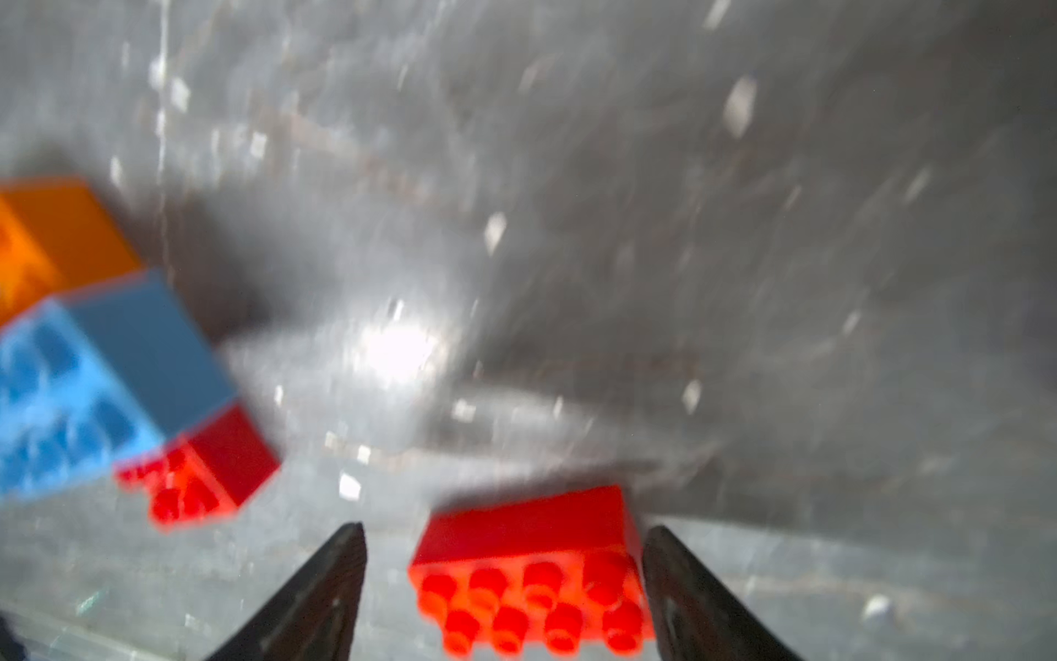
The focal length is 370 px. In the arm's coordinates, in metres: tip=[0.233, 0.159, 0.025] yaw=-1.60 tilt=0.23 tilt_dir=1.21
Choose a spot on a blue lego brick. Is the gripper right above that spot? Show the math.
Blue lego brick: at (112, 375)
Going straight down, the gripper lands at: (526, 488)
Gap right in the image: about -0.075 m
Gap up in the image: about 0.048 m
Image right, in the arm's axes = (cos(yaw), sin(yaw)) = (cos(-1.60), sin(-1.60)) = (-0.029, -1.000)
Image up, in the arm's axes = (-sin(yaw), cos(yaw)) = (1.000, -0.029)
Move = gap right * image right + gap up * image up = -0.075 * (-0.029, -1.000) + 0.048 * (1.000, -0.029) = (0.050, 0.074) m
Target = tip + move = (0.233, 0.159) + (0.050, 0.074) = (0.283, 0.233) m
Distance to move = sqrt(0.050^2 + 0.074^2) = 0.089 m
Lined up (within 0.02 m)? 0.089 >= 0.02, so no
